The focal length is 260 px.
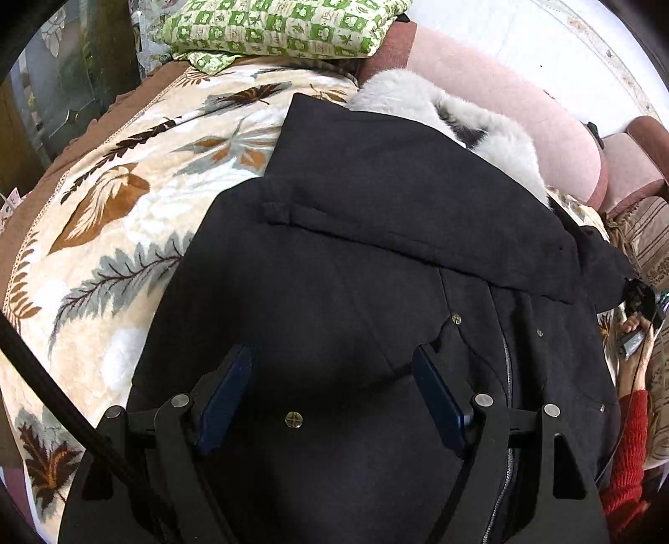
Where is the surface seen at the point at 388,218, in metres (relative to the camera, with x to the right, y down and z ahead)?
(0.045, -0.049, 0.199)

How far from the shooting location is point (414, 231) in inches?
7.88

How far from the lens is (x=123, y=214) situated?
7.35 inches

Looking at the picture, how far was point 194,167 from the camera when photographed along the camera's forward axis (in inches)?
9.46

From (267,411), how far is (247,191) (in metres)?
0.151

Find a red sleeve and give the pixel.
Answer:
(626, 451)

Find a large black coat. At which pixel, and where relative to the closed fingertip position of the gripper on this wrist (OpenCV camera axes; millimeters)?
(377, 260), offset (35, -50, 68)

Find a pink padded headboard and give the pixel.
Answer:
[524,104]

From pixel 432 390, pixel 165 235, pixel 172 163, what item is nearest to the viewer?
pixel 432 390

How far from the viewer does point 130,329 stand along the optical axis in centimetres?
14.6

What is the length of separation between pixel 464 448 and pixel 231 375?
0.085 metres

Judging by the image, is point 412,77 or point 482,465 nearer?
point 482,465

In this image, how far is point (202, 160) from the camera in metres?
0.249

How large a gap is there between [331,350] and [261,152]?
0.805ft

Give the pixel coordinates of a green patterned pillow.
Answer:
(284, 25)

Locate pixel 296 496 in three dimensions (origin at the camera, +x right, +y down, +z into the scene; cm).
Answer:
(-1.9, 11.3, 9.8)

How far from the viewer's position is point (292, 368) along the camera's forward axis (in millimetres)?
140

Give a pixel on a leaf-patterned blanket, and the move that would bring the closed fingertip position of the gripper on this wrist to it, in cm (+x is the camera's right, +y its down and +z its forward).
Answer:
(116,216), offset (-21.4, -9.6, 5.1)

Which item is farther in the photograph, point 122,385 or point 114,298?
point 114,298

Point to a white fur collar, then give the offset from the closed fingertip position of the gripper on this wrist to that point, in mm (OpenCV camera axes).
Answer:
[480, 125], offset (257, -302, 204)

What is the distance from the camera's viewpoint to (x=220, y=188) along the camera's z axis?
0.227 meters

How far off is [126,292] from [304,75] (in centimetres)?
49.0

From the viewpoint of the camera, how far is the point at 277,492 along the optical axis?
3.85 inches
